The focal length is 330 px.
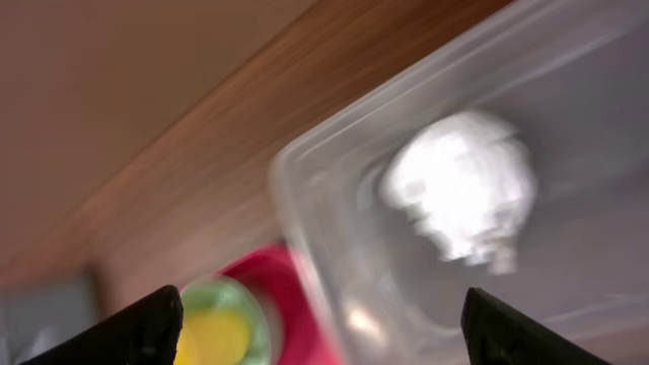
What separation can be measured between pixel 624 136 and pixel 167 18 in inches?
13.96

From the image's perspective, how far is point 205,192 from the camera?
1.230 feet

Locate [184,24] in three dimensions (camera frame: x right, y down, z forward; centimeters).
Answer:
(-12.1, -13.8, 28.7)

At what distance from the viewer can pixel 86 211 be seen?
18.39 inches

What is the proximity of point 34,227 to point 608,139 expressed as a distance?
68.2cm

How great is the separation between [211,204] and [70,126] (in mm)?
163

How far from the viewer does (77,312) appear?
438 mm

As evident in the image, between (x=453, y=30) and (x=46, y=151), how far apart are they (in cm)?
42.9

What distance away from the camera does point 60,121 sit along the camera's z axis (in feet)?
1.068

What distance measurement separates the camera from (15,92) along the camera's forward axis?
0.277 meters

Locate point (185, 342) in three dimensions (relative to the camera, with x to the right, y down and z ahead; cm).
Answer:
(-11.3, 13.3, 27.0)

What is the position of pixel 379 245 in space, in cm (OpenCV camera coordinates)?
(5.0, 5.5, 28.0)

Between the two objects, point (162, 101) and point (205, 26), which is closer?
point (205, 26)

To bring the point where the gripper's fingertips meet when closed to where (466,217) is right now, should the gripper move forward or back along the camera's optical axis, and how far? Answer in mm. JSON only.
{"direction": "forward", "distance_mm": 123}

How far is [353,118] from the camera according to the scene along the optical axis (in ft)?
0.654

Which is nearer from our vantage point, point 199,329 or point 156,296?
point 156,296

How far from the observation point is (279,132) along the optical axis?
339 mm

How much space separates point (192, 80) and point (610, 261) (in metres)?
0.394

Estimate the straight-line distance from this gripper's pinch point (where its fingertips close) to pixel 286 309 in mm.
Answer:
242

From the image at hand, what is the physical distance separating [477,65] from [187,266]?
1.171ft

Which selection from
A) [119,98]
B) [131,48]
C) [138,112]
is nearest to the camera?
[131,48]

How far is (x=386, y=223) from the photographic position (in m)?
0.281

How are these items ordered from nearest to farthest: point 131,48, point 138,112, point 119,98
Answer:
point 131,48 → point 119,98 → point 138,112

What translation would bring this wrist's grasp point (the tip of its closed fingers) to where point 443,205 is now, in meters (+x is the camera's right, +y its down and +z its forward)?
(0.082, -0.019, 0.124)

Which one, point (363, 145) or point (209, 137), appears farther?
point (209, 137)

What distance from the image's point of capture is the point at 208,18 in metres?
0.293

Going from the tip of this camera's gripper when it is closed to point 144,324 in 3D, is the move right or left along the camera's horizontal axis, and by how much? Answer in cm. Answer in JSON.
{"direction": "left", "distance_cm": 4.1}
